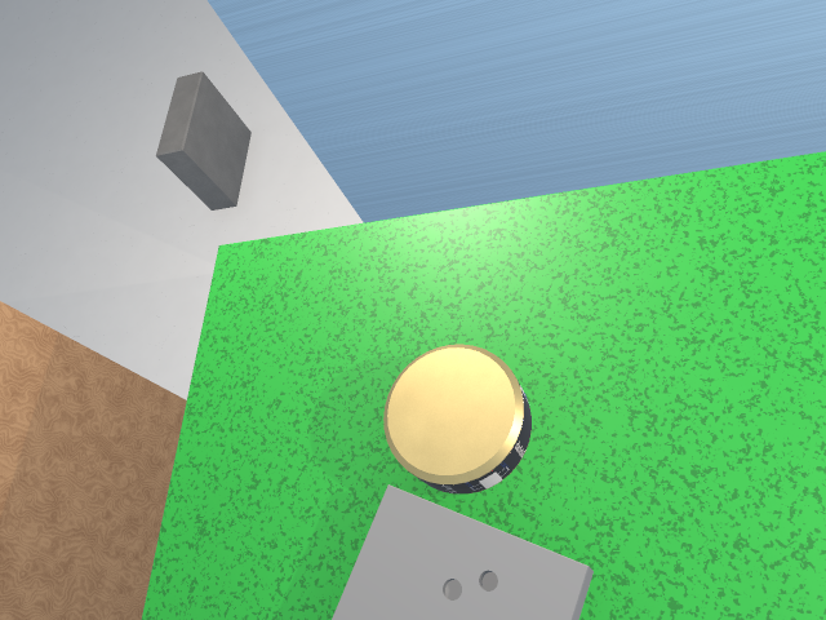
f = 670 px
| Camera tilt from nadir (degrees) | 33 |
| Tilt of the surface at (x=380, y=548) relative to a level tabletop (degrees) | 0 |
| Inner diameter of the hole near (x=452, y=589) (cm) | 1 |
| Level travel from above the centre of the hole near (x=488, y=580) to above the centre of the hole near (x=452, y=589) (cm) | 2 |
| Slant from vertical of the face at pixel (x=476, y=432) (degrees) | 90 |
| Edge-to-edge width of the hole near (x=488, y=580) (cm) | 1 |
